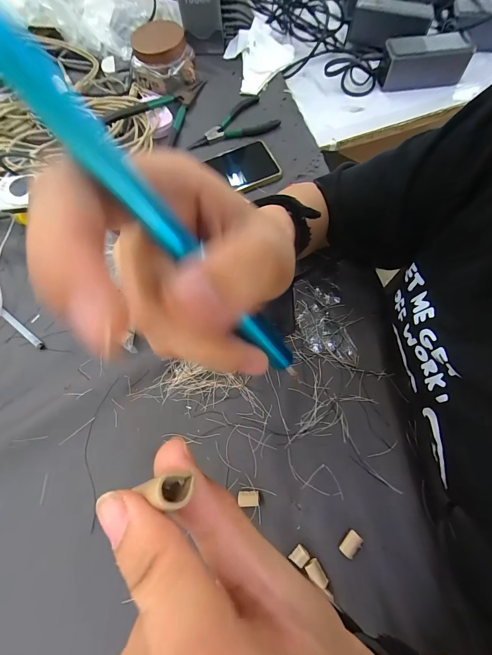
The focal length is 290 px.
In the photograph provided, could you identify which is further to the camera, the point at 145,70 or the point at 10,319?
the point at 145,70

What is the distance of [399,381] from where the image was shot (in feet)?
1.003

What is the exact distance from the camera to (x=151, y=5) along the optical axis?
1.566 feet

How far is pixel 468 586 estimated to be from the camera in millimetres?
233

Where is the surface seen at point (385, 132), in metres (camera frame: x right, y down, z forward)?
(0.230, -0.322, 0.485)

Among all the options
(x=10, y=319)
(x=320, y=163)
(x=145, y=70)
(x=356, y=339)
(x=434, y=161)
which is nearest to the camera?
(x=434, y=161)

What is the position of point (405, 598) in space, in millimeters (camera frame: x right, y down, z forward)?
(131, 223, 242)

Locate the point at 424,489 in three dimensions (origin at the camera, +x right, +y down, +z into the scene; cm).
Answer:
(16.5, 15.0, 27.3)

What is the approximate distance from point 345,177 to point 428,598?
1.243ft

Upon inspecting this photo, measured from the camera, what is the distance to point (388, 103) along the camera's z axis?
499 mm

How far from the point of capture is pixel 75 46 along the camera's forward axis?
0.543 m

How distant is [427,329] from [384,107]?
17.89 inches

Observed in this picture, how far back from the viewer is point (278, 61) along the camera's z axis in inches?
20.39

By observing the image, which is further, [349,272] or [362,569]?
[349,272]

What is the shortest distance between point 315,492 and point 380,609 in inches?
3.71

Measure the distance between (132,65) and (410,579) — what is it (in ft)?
2.544

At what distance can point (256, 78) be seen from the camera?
500 mm

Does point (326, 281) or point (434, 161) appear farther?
point (326, 281)

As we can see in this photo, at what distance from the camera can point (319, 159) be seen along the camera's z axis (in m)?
0.429

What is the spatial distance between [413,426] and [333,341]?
0.377 feet

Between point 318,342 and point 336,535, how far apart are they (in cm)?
18.5

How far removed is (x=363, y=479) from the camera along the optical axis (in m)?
0.285

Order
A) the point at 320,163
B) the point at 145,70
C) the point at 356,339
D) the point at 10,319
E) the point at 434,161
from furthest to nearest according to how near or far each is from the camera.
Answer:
the point at 145,70 > the point at 320,163 > the point at 10,319 > the point at 356,339 > the point at 434,161
